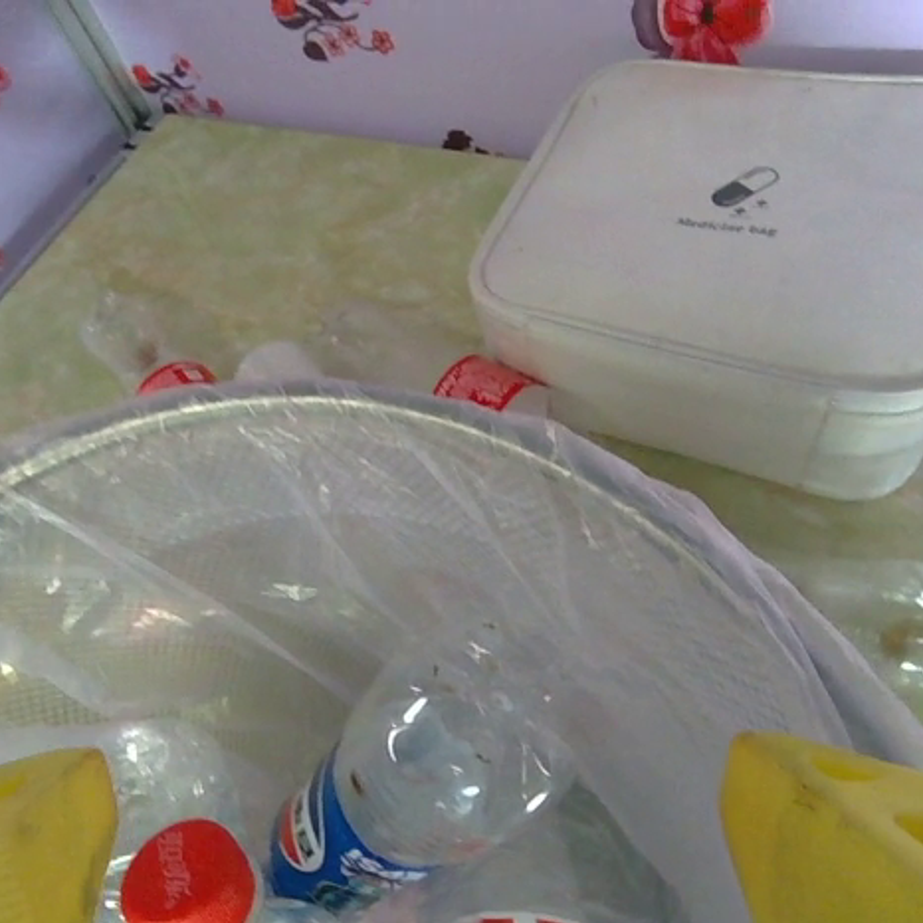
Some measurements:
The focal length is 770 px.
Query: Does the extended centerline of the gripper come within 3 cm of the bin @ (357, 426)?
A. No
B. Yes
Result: B
